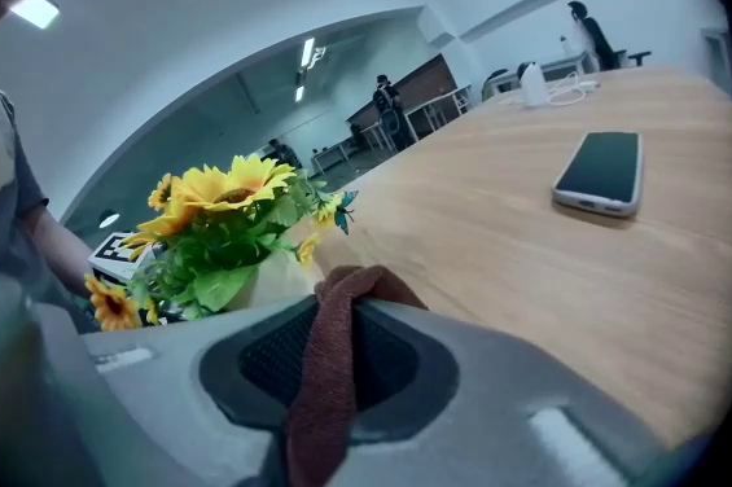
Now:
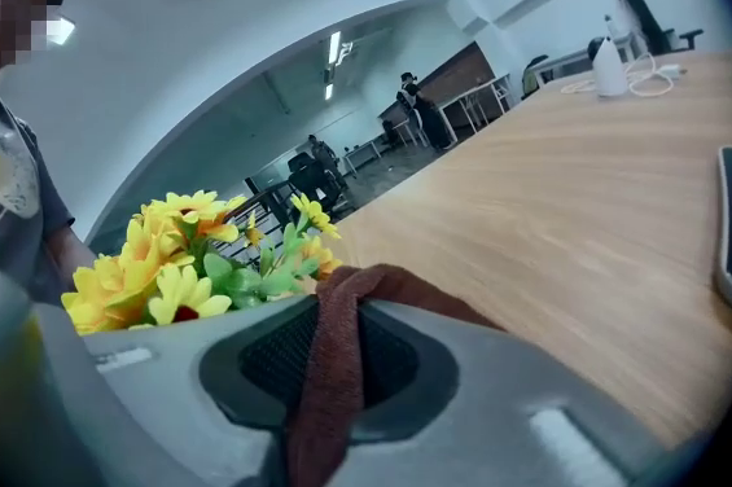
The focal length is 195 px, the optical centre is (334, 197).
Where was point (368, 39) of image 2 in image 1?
[341, 45]
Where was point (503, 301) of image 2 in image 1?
[425, 219]
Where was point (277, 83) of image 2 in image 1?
[249, 84]
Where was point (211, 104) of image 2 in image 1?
[185, 100]
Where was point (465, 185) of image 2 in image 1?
[411, 170]
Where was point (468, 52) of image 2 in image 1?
[434, 63]
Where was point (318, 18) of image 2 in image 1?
[295, 24]
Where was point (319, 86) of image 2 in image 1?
[290, 88]
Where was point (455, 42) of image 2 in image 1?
[422, 53]
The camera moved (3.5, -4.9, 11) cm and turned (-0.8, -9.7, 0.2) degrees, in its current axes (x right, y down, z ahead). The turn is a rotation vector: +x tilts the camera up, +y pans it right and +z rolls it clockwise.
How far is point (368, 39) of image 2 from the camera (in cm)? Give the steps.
In image 1: (341, 45)
Lens distortion: too large to triangulate
Estimated depth ≈ 356.2 cm
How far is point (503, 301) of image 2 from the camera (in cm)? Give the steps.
In image 1: (425, 219)
Lens distortion: too large to triangulate
Estimated depth ≈ 10.2 cm
